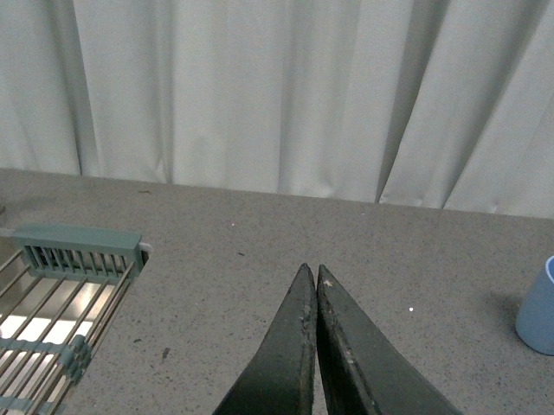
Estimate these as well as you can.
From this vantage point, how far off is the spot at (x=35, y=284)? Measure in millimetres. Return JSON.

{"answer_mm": 473}

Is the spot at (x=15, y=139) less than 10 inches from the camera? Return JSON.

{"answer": false}

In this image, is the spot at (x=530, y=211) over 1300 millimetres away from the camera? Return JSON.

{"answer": false}

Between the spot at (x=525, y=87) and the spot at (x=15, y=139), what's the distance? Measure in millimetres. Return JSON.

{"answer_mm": 866}

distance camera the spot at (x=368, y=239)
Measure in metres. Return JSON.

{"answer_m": 0.557}

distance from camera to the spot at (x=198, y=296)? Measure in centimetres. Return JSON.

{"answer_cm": 43.5}

